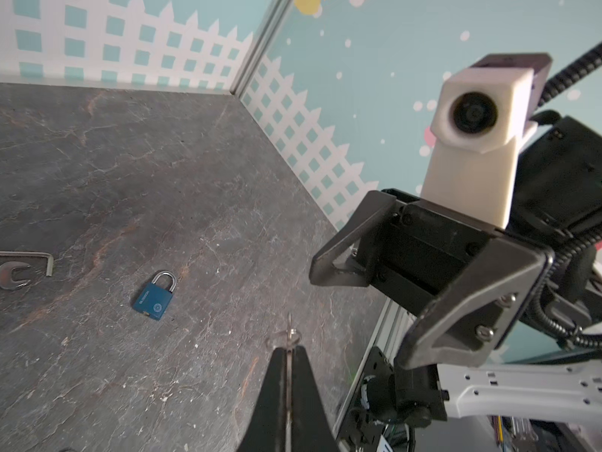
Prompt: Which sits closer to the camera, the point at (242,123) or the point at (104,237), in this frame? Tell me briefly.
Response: The point at (104,237), by the look of it.

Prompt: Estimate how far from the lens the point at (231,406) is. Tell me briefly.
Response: Around 0.340m.

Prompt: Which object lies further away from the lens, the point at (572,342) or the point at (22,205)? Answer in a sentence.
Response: The point at (22,205) lies farther out.

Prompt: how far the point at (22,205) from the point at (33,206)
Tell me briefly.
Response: Somewhere around 0.010m.

